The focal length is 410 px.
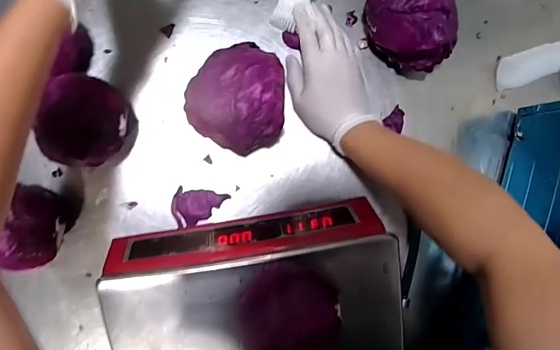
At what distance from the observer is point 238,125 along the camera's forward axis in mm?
383

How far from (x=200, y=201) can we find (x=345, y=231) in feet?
0.555

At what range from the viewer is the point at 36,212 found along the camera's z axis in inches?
15.00

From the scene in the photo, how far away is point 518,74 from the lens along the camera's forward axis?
48.6 cm

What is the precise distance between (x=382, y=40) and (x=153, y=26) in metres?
0.271

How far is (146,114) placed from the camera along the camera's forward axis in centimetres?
46.6

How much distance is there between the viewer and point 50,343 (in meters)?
0.452

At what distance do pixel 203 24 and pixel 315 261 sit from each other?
0.993ft

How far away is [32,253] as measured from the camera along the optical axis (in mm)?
366

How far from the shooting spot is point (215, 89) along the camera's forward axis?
37.6cm

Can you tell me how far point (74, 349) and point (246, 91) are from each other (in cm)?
39.5

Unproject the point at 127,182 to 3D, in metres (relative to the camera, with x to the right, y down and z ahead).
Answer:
(-0.180, 0.009, 0.462)

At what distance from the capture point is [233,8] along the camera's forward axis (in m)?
0.468

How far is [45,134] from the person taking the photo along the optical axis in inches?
14.46

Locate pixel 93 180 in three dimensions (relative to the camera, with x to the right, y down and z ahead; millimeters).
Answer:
(-223, 6, 457)

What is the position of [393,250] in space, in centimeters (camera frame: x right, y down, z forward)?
(11.1, 7.2, 38.4)
